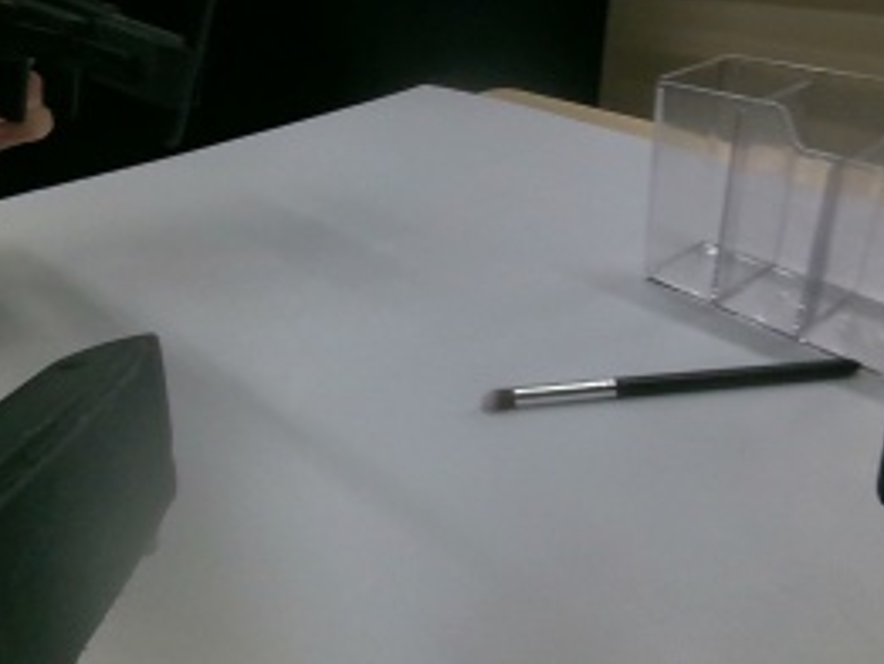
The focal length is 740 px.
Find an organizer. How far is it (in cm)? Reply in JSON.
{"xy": [828, 167], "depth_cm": 27.9}
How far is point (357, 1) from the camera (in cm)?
99.4
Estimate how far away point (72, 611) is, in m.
0.07
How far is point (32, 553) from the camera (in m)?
0.06
